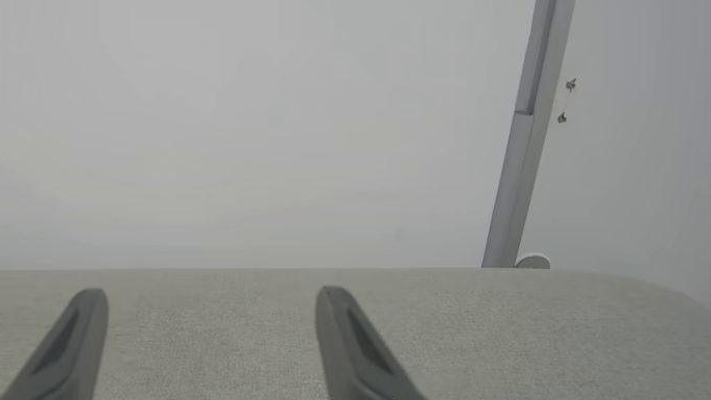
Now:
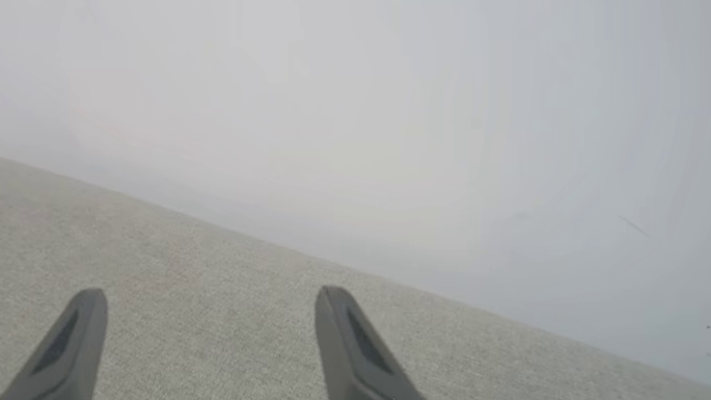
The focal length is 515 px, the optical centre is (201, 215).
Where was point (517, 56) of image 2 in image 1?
[157, 99]
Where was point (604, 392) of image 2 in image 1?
[229, 277]
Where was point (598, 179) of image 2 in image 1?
[232, 160]
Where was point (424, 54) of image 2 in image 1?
[104, 110]
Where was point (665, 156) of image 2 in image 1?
[259, 135]
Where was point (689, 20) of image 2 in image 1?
[235, 56]
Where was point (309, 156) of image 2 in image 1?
[59, 198]
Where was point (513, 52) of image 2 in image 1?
[154, 97]
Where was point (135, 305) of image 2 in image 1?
out of view
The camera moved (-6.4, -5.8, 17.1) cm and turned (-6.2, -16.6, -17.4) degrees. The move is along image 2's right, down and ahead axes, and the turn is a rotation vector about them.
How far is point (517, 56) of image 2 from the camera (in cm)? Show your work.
Same point in image 1: (157, 99)
Lens distortion: small
With the camera's turn undone = (157, 99) rotated by (6.2, 16.6, 17.4) degrees = (355, 50)
Shift in x = 355 - 517 = -162 px
Pixels from centre = 355 - 201 = 154 px
Depth = (focal length × move right - pixels from centre × move ahead) / shift = (515 × (-6.4) - 154 × 17.1) / (-162) = (-3296 - 2633.4) / (-162) = -5929.4 / (-162) = 36.6 cm
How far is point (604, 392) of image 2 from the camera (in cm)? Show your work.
Same point in image 1: (229, 277)
Lens distortion: too large to triangulate
Depth ≈ 25.6 cm
